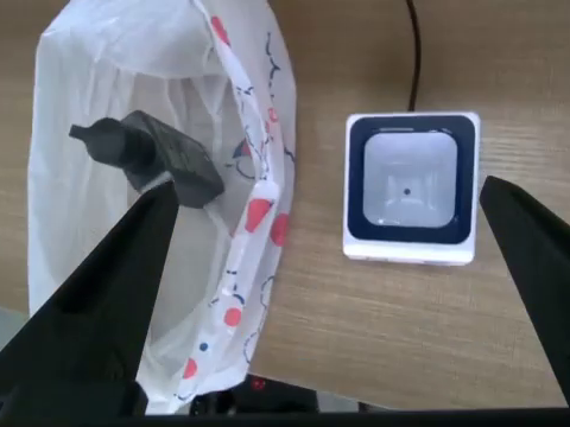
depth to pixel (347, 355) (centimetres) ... 30.7
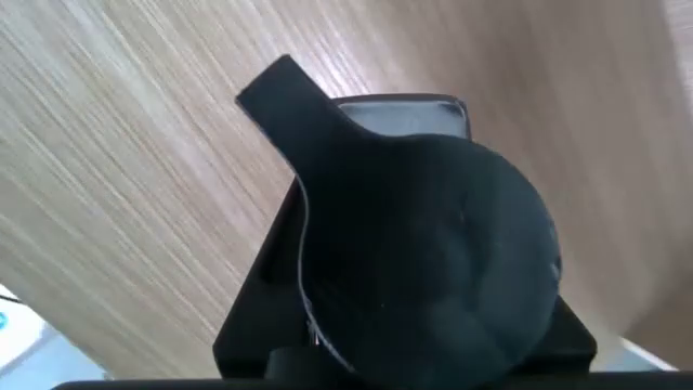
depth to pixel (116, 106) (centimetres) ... 17.3
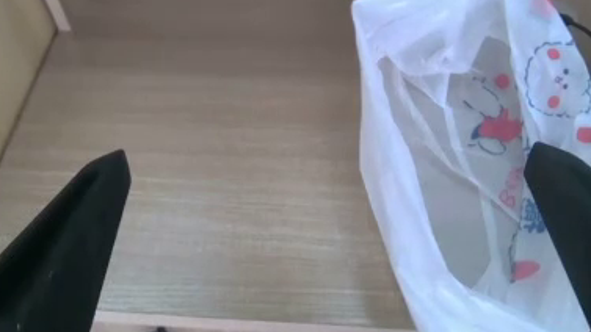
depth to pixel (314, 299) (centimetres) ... 40.5
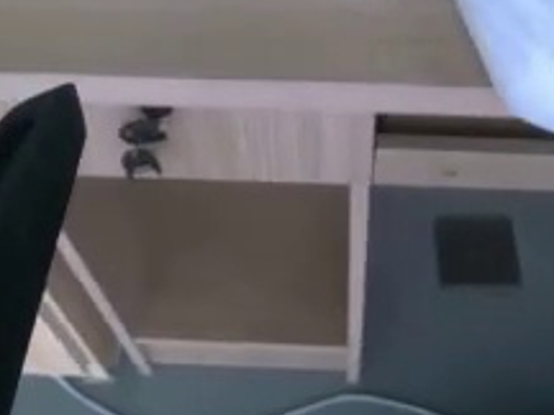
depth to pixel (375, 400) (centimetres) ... 109.2
